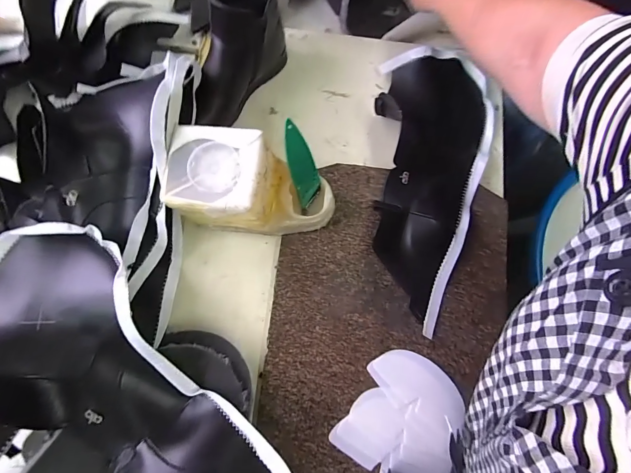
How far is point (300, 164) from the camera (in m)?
0.411
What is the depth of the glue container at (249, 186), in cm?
43.6
